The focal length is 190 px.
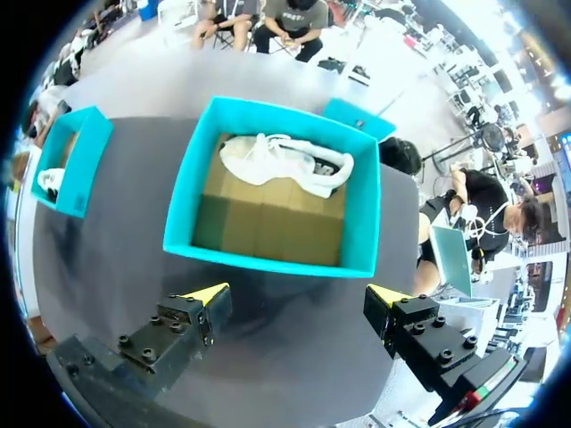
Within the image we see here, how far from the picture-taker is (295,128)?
1.275 ft

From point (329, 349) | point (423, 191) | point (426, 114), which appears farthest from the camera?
point (426, 114)

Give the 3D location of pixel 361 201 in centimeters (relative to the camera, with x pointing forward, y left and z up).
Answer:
(40.8, -14.4, 4.0)

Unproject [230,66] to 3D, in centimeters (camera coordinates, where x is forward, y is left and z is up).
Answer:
(46.1, 23.7, 53.5)

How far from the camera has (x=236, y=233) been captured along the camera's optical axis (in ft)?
1.31

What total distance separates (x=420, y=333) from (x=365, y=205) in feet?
1.18

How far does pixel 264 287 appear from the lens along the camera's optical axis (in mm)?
405

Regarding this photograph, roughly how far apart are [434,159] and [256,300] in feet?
8.27

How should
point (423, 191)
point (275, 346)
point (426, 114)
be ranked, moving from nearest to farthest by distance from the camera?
point (275, 346) < point (423, 191) < point (426, 114)

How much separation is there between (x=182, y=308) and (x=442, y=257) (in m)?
1.05

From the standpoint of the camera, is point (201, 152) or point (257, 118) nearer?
point (201, 152)

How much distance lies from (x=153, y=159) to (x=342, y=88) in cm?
79.9

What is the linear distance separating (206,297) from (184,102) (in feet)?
1.90

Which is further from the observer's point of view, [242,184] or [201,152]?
[242,184]

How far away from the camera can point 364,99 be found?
73.6 cm

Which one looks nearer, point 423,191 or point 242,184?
point 242,184

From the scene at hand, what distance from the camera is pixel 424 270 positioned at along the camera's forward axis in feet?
2.66

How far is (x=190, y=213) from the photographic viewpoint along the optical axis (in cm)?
33.6

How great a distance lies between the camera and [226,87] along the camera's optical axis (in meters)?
0.46

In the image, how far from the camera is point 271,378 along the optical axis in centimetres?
36.6

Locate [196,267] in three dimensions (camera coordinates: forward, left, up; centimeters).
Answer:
(37.0, 22.9, -10.8)

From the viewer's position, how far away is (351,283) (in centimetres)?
46.3

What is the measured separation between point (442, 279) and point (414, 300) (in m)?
1.05
